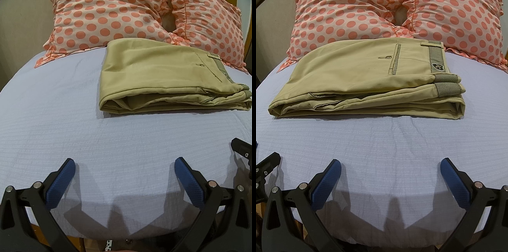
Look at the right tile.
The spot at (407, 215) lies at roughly 0.084 m from the camera.
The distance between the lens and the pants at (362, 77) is 0.162 m.
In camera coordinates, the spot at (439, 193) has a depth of 0.093 m.
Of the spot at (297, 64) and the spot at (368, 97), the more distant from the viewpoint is the spot at (297, 64).
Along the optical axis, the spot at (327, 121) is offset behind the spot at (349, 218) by 0.064 m.
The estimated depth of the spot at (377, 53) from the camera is 0.209 m.
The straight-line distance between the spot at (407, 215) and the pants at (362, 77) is 0.177 m.
